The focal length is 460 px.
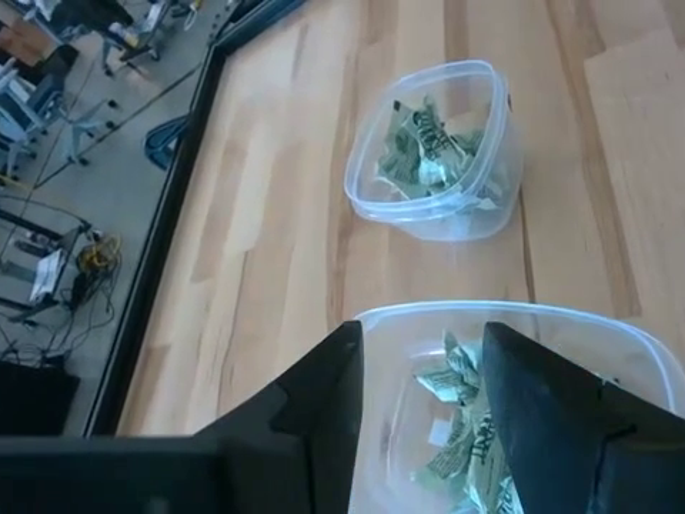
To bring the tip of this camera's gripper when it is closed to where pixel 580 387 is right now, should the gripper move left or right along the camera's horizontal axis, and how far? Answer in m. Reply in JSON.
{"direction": "right", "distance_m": 0.017}

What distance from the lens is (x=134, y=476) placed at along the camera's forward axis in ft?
0.12

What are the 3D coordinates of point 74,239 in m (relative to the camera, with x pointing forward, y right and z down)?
(3.100, -1.704, -0.113)

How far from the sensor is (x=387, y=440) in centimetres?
23.0

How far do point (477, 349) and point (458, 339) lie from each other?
0.085 ft

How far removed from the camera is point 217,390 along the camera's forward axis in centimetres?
33.9

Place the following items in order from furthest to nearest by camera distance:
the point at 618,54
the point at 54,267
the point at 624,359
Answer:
the point at 54,267 > the point at 618,54 > the point at 624,359

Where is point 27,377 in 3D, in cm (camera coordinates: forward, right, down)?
(229.4, -147.9, 57.1)

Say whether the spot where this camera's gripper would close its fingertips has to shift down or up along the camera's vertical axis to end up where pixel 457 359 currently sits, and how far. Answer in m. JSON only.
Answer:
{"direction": "down", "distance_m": 0.026}

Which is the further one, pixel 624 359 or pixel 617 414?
pixel 624 359

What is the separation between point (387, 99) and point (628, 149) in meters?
0.13

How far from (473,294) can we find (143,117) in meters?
3.84

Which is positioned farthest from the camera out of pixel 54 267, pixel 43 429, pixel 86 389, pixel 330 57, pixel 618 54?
pixel 54 267

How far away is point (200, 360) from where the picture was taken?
36.8cm

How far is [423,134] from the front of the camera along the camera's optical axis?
247mm

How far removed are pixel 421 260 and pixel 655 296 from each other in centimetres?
12.2

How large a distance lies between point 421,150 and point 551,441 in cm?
19.4

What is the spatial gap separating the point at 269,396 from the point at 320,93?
0.39 meters

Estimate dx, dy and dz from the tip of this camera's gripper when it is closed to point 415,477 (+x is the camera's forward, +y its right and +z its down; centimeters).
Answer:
(8.9, 1.2, 7.6)

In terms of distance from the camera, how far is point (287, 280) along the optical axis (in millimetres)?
340

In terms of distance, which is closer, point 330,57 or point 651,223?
point 651,223

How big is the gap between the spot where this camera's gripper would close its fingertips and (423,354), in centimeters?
13.8

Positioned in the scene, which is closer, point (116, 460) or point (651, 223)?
point (116, 460)

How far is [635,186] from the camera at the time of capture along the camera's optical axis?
8.04 inches

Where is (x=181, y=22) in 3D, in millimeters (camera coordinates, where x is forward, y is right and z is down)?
(3900, -1304, -1921)

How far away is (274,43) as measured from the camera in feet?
1.75

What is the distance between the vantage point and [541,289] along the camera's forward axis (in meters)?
0.21
